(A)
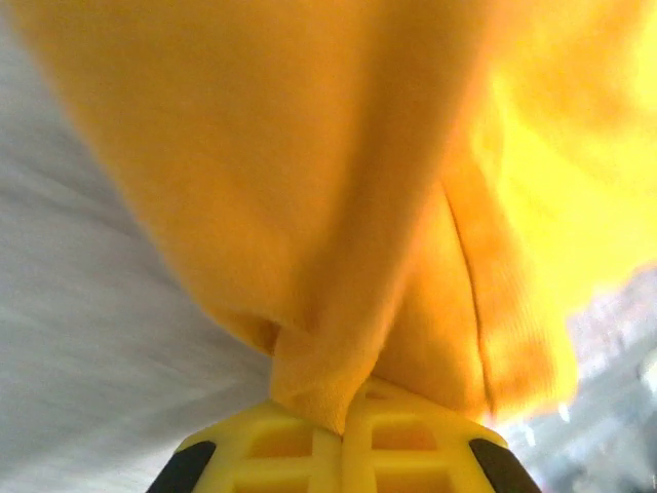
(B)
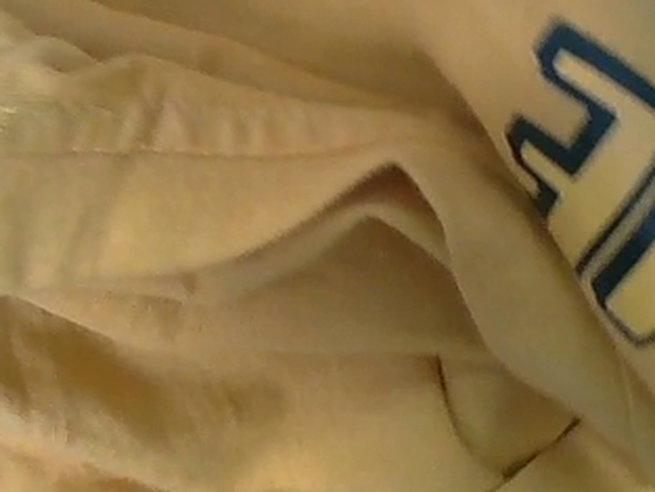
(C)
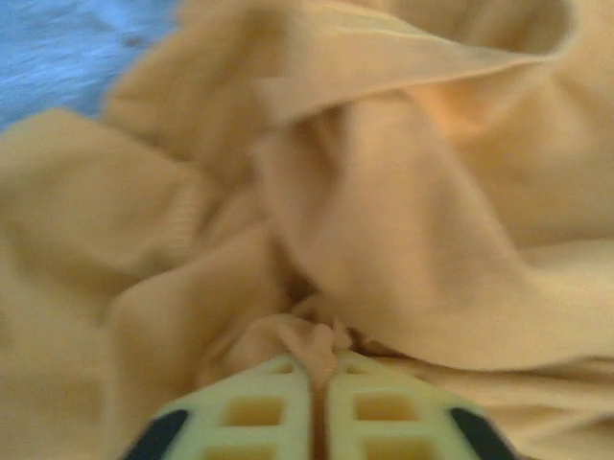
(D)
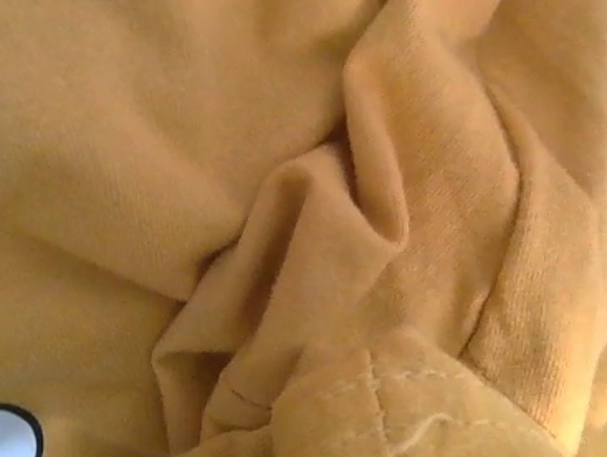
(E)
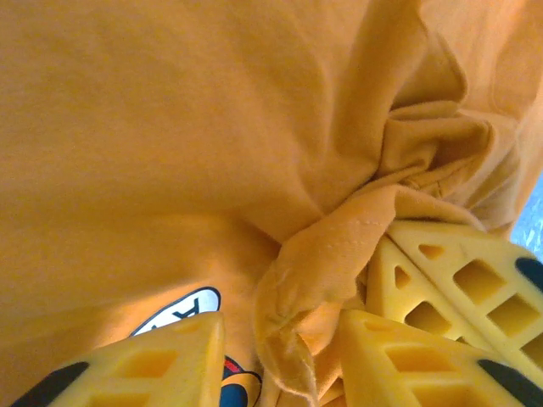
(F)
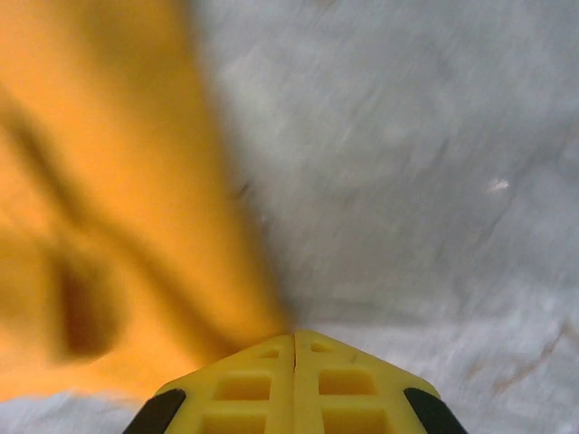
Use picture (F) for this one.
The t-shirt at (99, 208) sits 9.4 centimeters from the camera.
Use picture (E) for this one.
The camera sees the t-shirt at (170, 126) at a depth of 8.1 centimeters.
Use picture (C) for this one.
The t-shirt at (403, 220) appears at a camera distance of 10.2 centimeters.
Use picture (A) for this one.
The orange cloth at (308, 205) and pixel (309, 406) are 3.7 centimeters apart.
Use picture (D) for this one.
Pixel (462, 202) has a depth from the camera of 9.3 centimeters.
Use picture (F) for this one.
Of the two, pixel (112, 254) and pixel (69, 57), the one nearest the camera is pixel (69, 57).
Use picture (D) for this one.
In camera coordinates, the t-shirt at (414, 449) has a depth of 6.8 centimeters.
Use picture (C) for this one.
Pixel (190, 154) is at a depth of 13.5 centimeters.
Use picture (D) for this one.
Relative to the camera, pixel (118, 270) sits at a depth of 9.1 centimeters.
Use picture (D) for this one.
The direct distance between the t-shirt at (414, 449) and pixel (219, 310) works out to 4.0 centimeters.
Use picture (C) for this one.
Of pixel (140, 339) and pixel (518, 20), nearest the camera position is pixel (140, 339).
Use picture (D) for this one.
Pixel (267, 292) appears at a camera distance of 9.8 centimeters.
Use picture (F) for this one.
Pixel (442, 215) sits 8.0 centimeters from the camera.
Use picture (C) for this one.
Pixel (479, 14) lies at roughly 13.8 centimeters from the camera.
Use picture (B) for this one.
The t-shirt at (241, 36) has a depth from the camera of 12.3 centimeters.
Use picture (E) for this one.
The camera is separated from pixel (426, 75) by 11.3 centimeters.
